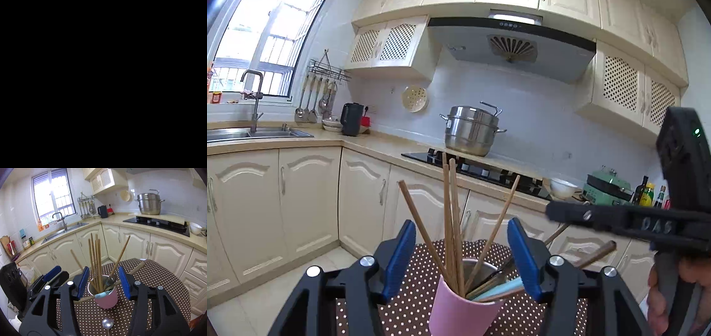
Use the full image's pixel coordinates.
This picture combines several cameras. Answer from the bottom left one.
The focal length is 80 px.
depth to the surface at x=63, y=215	147.0 cm.
the metal utensil @ x=110, y=280 range from camera	21.5 cm.
farthest of the brown polka-dot table @ x=155, y=278 and the pink cup @ x=108, y=300	The brown polka-dot table.
more distant of the black hob @ x=161, y=225 / the light blue handled utensil @ x=102, y=295	The black hob.
measured depth of the surface at x=158, y=249	57.9 cm.
